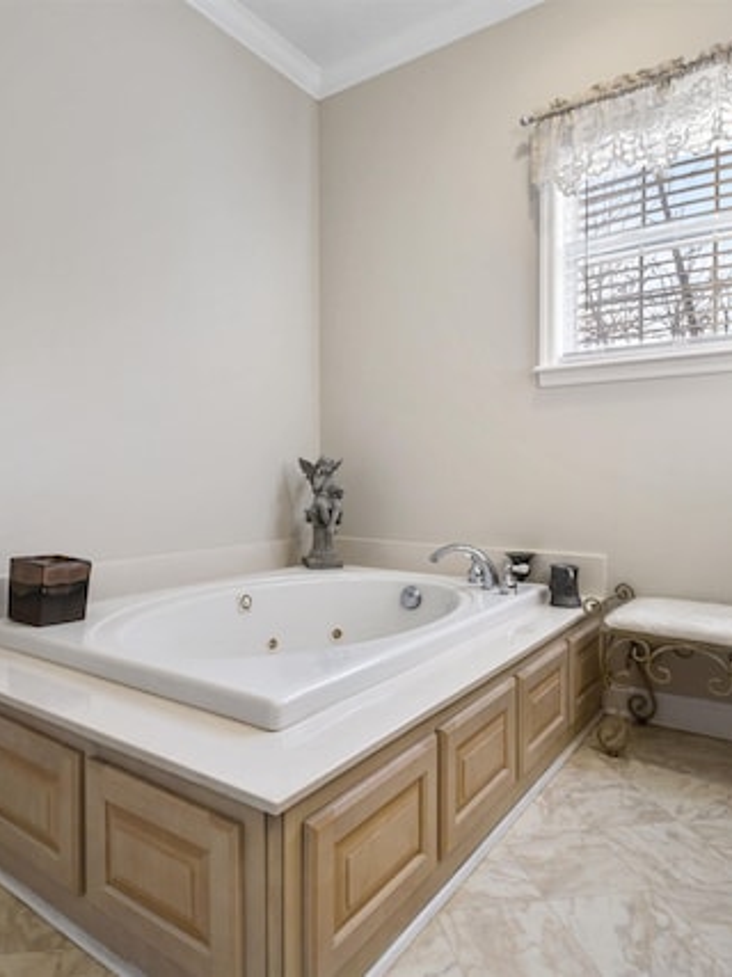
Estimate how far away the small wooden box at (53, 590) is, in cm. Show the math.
Edge pixels: (7, 590), (89, 590)
Real size ≈ 23.0 cm
Size in pixels = 89 - 7 = 82 px
Focal length ≈ 650 px
Depth = focal length × real size / size in pixels = 650 × 23.0 / 82 = 182.3 cm
